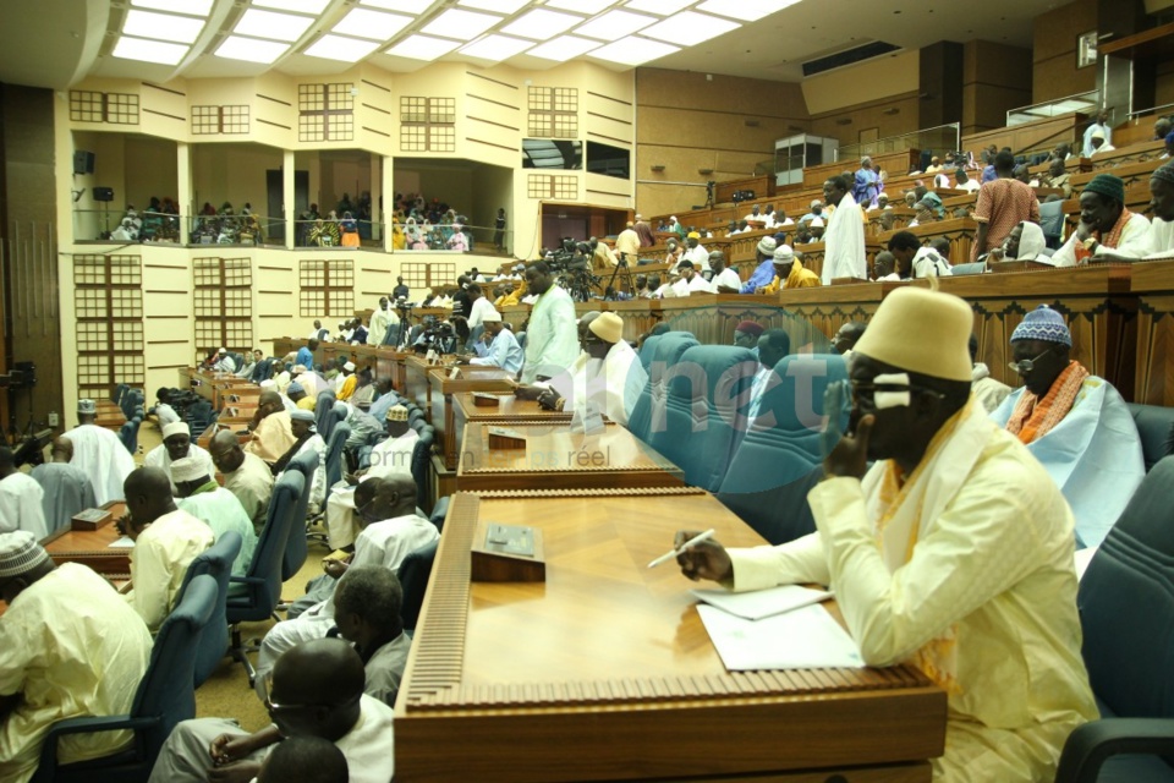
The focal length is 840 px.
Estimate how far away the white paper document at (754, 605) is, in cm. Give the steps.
Opposite edges: (698, 601), (831, 593)
Real size ≈ 26.4 cm
Apparent size = √((831 − 698)² + (601 − 593)²) = 133 px
Depth = focal length × real size / apparent size = 840 × 26.4 / 133 = 166.7 cm
